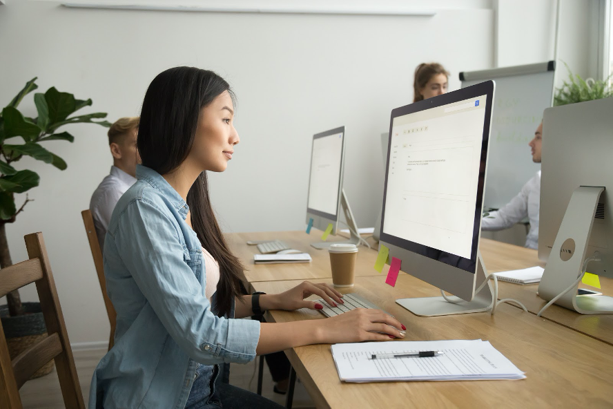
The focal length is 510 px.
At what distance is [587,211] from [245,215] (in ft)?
8.76

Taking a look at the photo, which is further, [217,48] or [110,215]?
[217,48]

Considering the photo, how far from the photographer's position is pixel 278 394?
246cm

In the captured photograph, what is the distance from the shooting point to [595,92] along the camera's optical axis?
3.40 meters

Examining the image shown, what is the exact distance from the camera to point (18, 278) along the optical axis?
1052mm

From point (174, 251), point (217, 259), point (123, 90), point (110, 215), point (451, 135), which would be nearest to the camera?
point (174, 251)

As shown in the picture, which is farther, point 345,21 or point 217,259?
point 345,21

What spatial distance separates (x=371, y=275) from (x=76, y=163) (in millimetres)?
2501

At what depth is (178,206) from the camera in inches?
44.6

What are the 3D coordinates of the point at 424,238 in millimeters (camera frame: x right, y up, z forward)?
(287, -83, 1234)

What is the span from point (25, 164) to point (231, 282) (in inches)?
102

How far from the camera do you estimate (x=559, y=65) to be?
3852 millimetres

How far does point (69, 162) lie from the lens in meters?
3.39

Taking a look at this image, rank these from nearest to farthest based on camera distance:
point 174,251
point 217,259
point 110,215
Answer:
point 174,251 < point 217,259 < point 110,215

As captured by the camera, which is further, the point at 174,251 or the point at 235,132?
the point at 235,132

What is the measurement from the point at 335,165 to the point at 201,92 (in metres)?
1.23

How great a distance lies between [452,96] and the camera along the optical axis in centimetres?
116

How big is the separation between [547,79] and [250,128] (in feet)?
6.67

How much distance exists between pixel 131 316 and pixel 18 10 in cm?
310

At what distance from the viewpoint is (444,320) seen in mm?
1152

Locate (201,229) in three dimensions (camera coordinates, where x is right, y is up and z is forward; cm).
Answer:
(-29, -7, 142)

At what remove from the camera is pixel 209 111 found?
3.81ft

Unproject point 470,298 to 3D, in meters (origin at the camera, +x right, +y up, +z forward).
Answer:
(0.34, -0.19, 1.04)
